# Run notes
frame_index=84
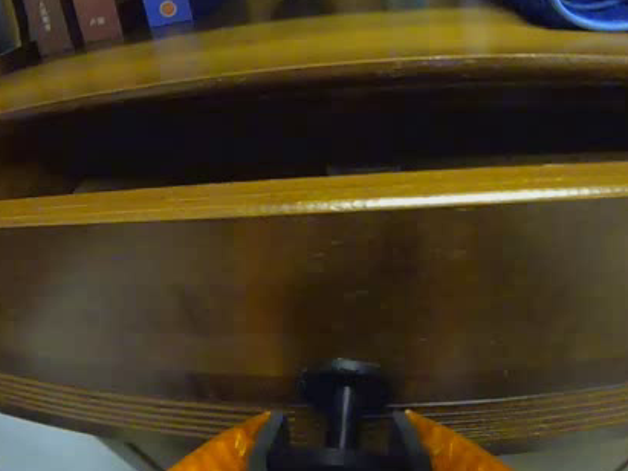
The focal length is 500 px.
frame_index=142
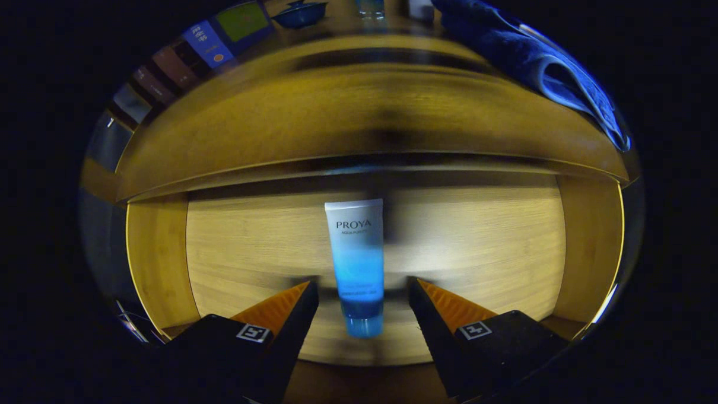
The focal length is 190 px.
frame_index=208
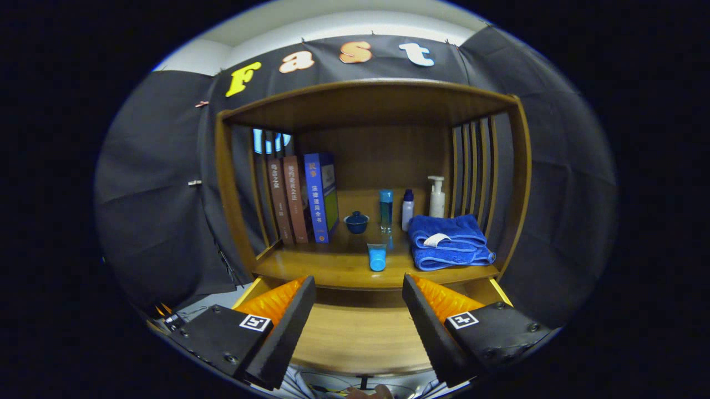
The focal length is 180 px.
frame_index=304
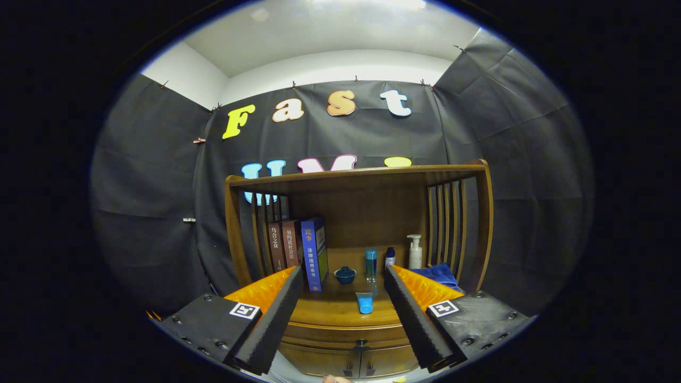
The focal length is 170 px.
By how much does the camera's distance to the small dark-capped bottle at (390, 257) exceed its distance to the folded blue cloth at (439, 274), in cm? 15.2 centimetres
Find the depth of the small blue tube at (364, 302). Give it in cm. 40.1 centimetres
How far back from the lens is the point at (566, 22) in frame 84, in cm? 20.7 centimetres
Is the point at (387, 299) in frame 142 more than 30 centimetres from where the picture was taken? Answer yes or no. No
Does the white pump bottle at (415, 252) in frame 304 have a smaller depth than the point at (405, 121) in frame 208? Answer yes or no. No
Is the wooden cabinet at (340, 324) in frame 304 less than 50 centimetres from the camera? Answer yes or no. Yes
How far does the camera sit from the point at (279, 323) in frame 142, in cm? 8.1 centimetres
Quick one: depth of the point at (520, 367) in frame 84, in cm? 12.5 centimetres
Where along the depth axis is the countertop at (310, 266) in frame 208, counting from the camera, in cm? 39.0 centimetres
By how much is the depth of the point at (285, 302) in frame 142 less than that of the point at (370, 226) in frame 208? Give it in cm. 49.4 centimetres
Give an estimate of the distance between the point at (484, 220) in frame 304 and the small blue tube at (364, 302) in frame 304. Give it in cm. 38.9 centimetres
